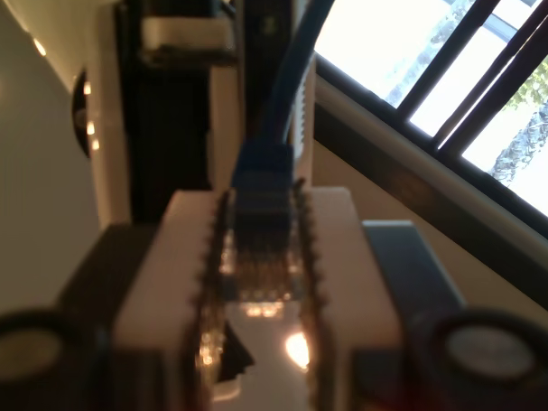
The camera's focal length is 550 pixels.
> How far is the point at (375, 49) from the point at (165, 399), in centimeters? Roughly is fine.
~235 centimeters
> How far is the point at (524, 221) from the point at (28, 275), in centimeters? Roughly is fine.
~186 centimeters
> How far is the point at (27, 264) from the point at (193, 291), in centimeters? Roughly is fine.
~205 centimeters
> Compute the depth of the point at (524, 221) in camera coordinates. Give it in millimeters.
~2164 millimeters
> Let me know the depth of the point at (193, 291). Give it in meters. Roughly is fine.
~0.08 meters
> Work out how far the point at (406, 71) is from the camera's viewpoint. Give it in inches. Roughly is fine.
~89 inches
